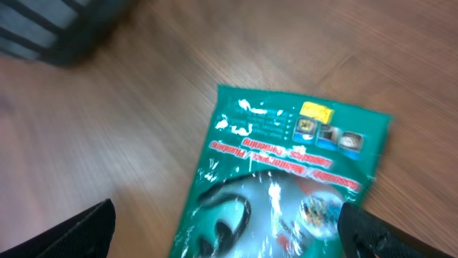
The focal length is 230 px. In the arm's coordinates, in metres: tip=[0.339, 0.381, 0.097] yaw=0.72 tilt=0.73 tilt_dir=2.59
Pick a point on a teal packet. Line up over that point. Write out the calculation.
Teal packet: pixel (293, 147)
Where the gripper would land: (256, 203)
Offset right in the picture ≈ 0.030 m
Offset up in the picture ≈ 0.042 m
Picture right, in the arm's axes = (cos(yaw), sin(yaw)) = (cos(0.72), sin(0.72)) = (0.752, 0.659)
Picture up, in the arm's axes = (-sin(yaw), cos(yaw)) = (-0.659, 0.752)
Move = offset right × picture right + offset up × picture up = 0.030 × (0.752, 0.659) + 0.042 × (-0.659, 0.752) = (-0.005, 0.051) m
Target = tip + move = (0.339, 0.381) + (-0.005, 0.051) = (0.334, 0.432) m
Length of the move = √((-0.005)² + 0.051²) = 0.051 m
Lined up to begin with (within 0.02 m)? 0.051 ≥ 0.02, so no
